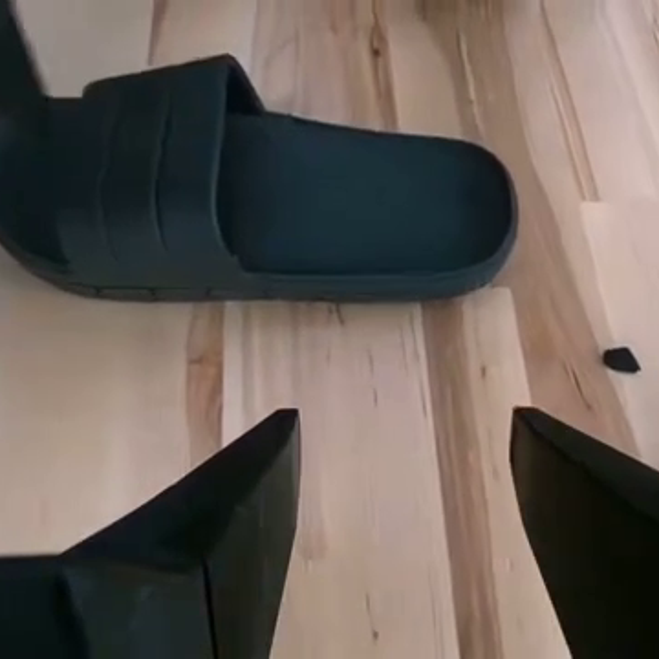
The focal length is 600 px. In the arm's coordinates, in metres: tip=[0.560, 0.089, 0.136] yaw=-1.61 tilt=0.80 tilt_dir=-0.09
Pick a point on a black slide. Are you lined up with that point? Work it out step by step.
Black slide: pixel (160, 193)
Going straight down, the gripper lands at: (367, 527)
Error right in the image ~ -0.079 m
Error up in the image ~ 0.108 m
Image right, in the arm's axes = (cos(yaw), sin(yaw)) = (cos(-1.61), sin(-1.61)) = (-0.039, -0.999)
Image up, in the arm's axes = (-sin(yaw), cos(yaw)) = (0.999, -0.039)
Move = error right * image right + error up * image up = -0.079 * (-0.039, -0.999) + 0.108 * (0.999, -0.039) = (0.111, 0.075) m
Goal = tip + move = (0.560, 0.089) + (0.111, 0.075) = (0.671, 0.164) m
Distance to move = sqrt(0.111**2 + 0.075**2) = 0.134 m
Lined up (within 0.02 m)? 0.134 >= 0.02, so no
